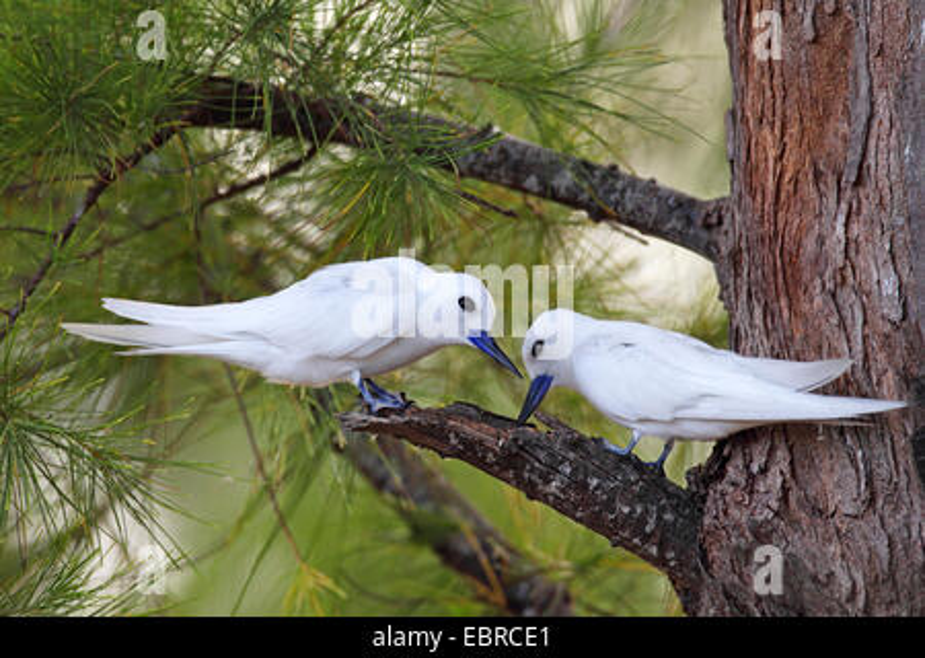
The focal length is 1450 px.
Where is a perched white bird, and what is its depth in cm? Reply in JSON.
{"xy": [321, 327], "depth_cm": 85.4}
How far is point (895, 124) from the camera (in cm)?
82.9
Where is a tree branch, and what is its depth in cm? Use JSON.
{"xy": [479, 161], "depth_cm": 101.0}
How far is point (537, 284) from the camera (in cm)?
117.2
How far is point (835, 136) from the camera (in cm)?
84.7
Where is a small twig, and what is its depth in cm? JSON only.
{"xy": [264, 469], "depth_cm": 120.7}
